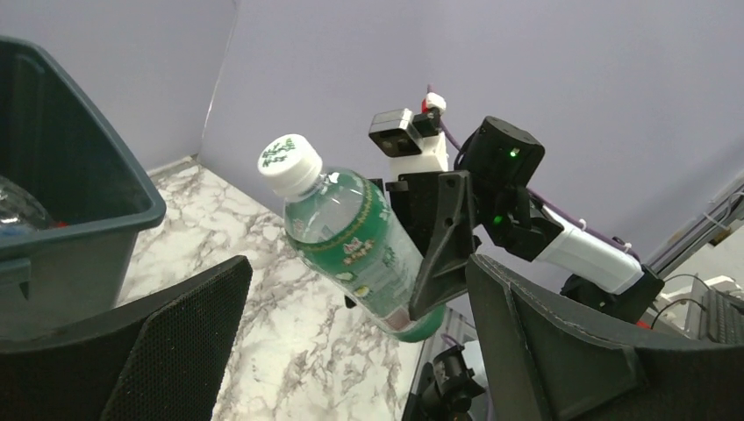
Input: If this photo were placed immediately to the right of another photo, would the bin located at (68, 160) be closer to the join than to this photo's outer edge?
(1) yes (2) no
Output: 1
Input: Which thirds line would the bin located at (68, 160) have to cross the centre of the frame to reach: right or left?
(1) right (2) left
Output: 1
